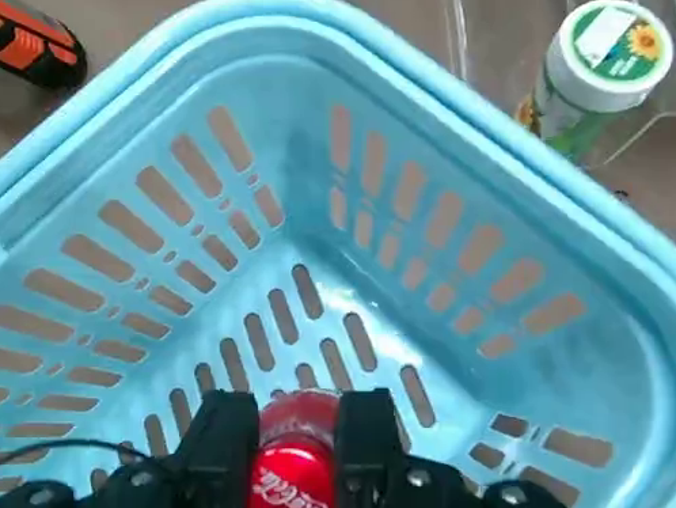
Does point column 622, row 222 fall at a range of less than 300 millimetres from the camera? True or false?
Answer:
true
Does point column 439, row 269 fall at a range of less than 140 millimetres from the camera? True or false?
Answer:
false
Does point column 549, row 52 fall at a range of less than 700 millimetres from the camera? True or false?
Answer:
true
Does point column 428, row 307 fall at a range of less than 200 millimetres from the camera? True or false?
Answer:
false
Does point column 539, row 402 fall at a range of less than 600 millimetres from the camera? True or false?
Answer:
true
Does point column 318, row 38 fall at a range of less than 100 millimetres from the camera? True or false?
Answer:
false
